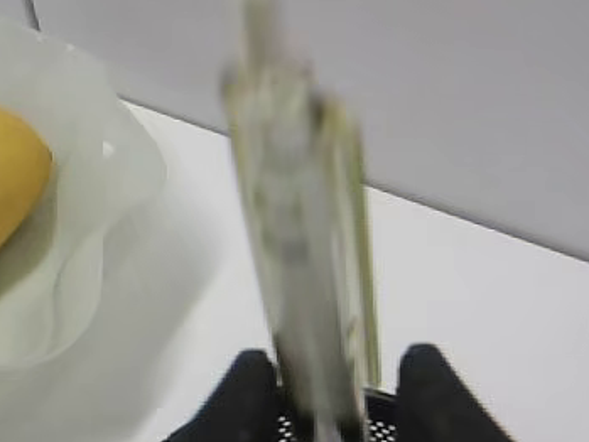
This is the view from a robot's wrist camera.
distance camera the spot at pixel (x=534, y=343)
In centimeters, please. 27.8 centimetres from the camera.
Give the depth of the spot at pixel (x=32, y=371) relative to the camera. In centimeters, please. Maybe 27.3 centimetres.
What is the distance between the camera and the spot at pixel (x=572, y=107), in centimeters? It's about 27.3 centimetres away.
